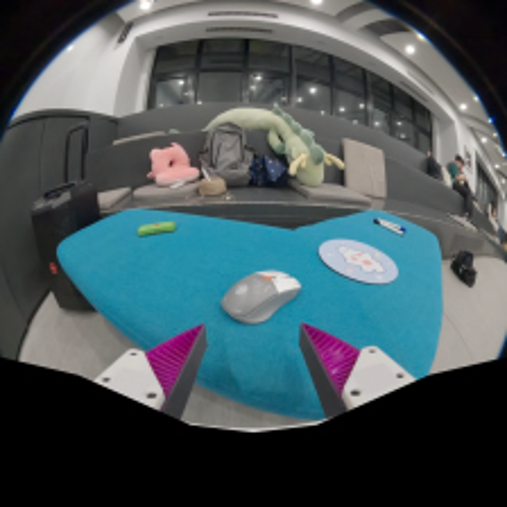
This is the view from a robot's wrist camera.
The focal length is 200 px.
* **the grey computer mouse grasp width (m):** 0.063
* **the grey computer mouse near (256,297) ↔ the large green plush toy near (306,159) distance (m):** 1.055
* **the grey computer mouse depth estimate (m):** 0.252
